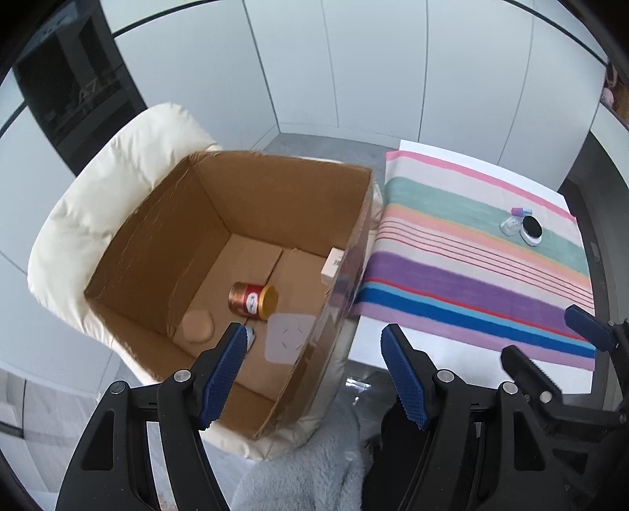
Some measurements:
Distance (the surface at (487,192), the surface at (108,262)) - 71.5 cm
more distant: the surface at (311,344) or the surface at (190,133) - The surface at (190,133)
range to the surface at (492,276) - 33.4 cm
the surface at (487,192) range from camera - 42.2 cm
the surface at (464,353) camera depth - 28.8 cm
